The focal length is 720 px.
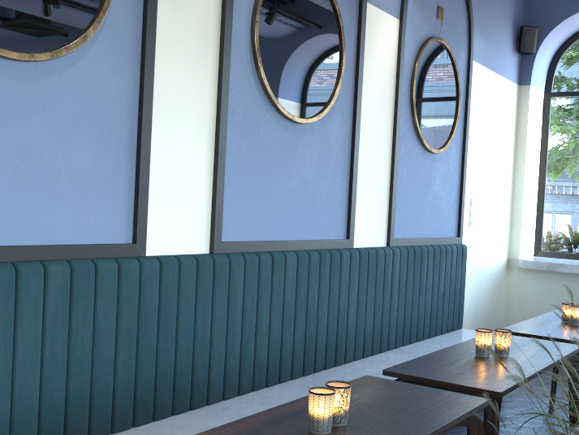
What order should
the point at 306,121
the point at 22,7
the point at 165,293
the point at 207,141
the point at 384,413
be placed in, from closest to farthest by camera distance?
1. the point at 384,413
2. the point at 22,7
3. the point at 165,293
4. the point at 207,141
5. the point at 306,121

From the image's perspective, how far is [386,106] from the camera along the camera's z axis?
15.6ft

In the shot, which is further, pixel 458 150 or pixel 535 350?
pixel 458 150

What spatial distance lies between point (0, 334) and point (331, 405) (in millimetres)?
1178

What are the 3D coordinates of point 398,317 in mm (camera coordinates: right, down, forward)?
(747, 685, 4896)

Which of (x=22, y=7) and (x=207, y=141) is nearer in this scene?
(x=22, y=7)

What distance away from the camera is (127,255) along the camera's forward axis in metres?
2.98

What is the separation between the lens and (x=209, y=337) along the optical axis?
3.33 meters

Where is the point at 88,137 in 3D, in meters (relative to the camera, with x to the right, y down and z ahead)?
(-0.77, -0.31, 2.82)

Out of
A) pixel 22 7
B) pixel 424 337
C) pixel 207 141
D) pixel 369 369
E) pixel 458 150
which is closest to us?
pixel 22 7

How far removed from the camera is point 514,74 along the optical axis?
22.3 ft

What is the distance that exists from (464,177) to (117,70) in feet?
11.9

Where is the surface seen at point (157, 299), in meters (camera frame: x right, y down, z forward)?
(-0.55, 0.34, 3.05)

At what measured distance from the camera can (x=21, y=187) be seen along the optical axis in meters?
2.60

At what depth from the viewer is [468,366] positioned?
3.02 meters

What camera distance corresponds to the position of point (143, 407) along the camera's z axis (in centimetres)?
302

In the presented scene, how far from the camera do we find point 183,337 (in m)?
3.19

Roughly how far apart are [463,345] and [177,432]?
4.73 feet

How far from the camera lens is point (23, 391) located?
8.38ft

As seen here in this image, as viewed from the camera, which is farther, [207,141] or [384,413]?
[207,141]

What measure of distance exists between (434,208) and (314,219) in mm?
1648

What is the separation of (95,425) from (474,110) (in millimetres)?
4311

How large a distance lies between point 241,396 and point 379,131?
6.64 ft
